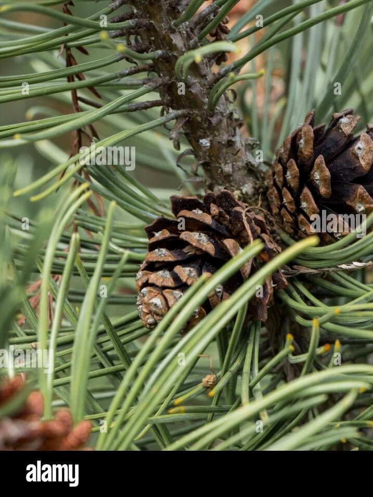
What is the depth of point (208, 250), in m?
0.38
